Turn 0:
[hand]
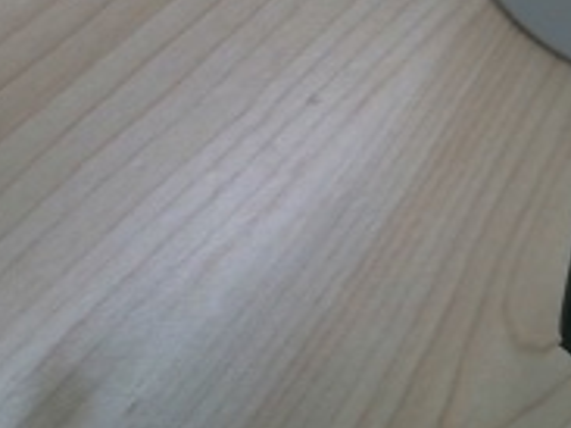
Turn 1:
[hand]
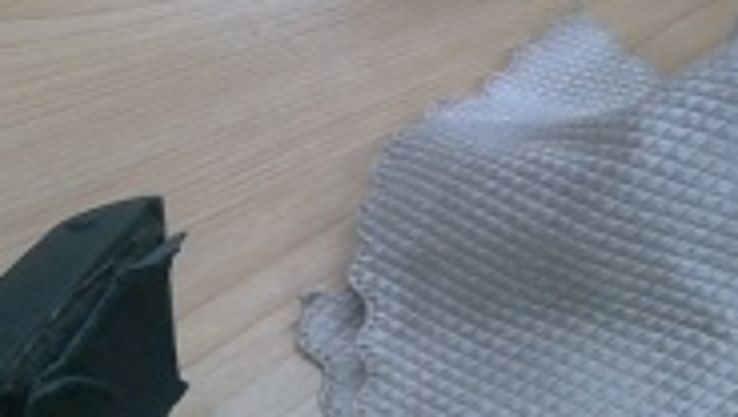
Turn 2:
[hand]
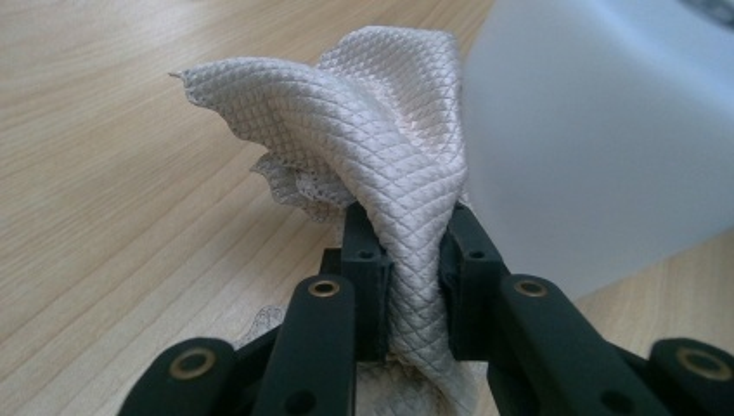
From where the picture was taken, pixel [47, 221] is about 14 centimeters away.
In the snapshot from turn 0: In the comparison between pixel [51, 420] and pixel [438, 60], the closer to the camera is pixel [51, 420].
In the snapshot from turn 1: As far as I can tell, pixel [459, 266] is 17 centimeters from the camera.
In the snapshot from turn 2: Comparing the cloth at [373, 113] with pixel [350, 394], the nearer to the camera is pixel [350, 394].
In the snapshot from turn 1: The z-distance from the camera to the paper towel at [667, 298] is 16 centimeters.
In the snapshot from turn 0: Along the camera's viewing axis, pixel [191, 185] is 15 centimeters out.
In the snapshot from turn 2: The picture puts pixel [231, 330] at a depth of 14 centimeters.
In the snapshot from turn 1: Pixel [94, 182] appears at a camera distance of 20 centimeters.
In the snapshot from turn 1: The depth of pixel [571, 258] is 16 centimeters.
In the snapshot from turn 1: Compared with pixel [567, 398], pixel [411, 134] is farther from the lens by 3 centimeters.
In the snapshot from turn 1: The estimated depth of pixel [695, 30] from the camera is 26 centimeters.
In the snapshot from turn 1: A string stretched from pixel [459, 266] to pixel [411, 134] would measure 4 centimeters.
